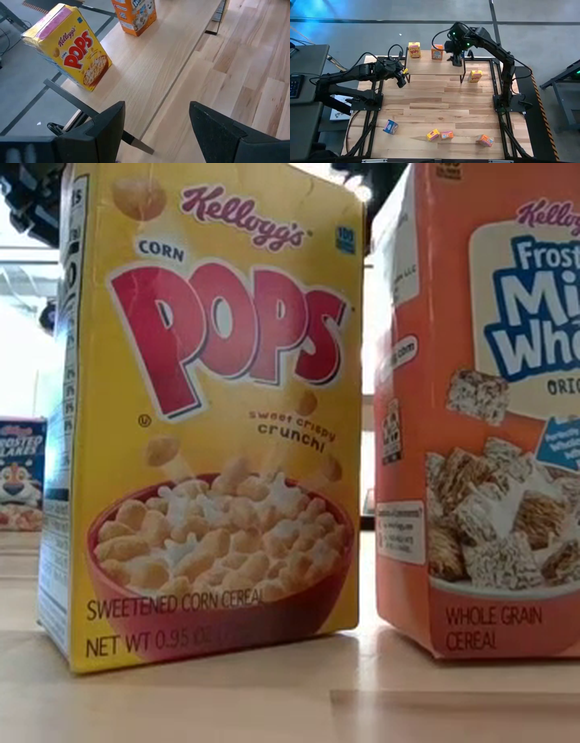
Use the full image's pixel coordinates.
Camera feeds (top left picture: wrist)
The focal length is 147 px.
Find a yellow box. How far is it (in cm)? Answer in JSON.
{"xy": [68, 45], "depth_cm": 20.2}
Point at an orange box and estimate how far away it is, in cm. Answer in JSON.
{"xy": [135, 16], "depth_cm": 27.9}
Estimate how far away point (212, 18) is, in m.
0.308
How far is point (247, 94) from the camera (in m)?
0.356
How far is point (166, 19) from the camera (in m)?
0.327
